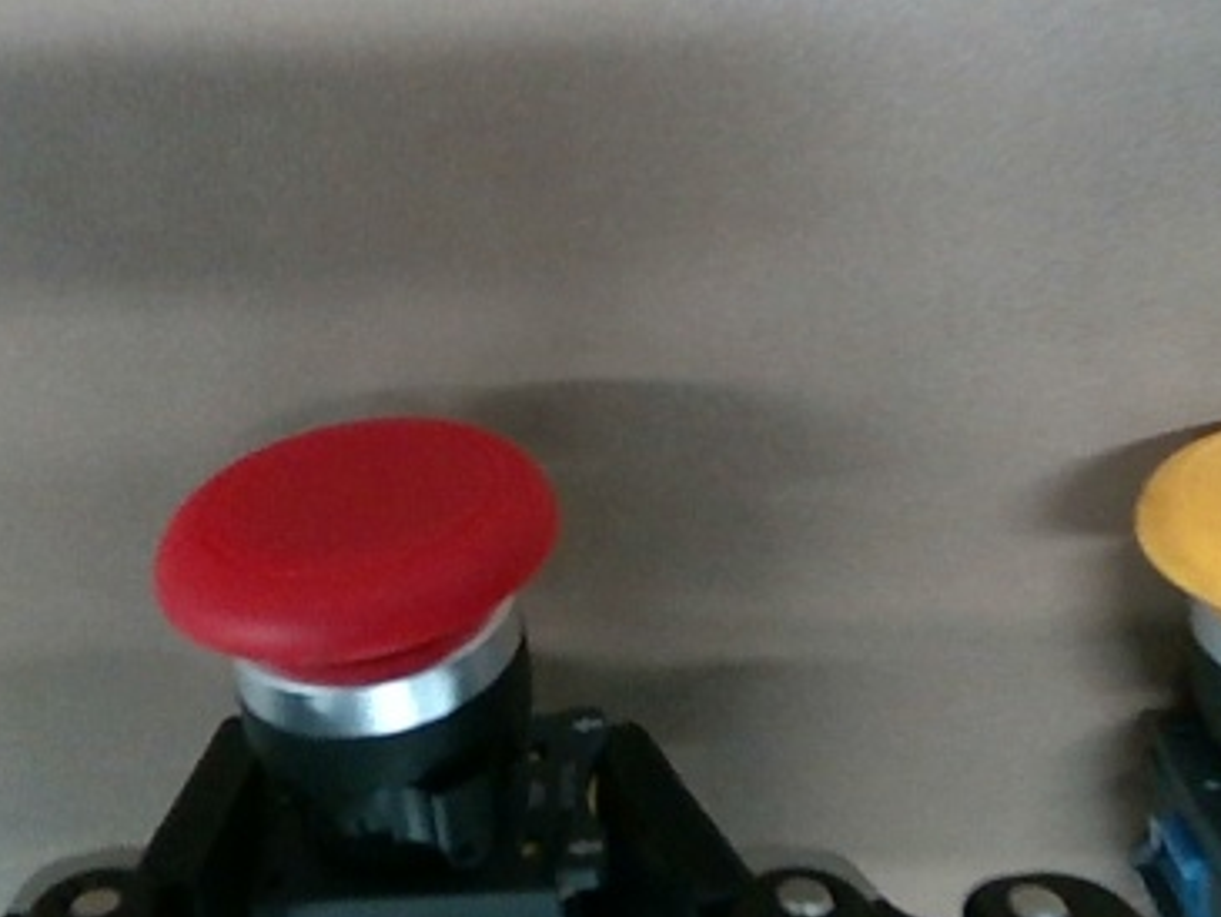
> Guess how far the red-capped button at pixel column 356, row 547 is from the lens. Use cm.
Roughly 11.5 centimetres.
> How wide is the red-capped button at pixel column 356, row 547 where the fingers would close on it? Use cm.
About 3.6 centimetres across.
